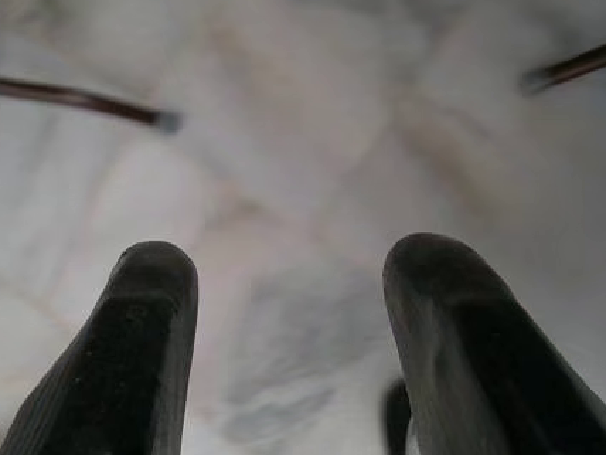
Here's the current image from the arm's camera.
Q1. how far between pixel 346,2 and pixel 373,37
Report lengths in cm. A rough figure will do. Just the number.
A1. 6

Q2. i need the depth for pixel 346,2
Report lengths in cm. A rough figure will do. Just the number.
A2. 81

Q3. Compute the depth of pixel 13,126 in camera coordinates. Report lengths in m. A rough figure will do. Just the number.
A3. 0.77

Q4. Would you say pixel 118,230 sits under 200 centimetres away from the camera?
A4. Yes

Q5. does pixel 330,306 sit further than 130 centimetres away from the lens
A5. No

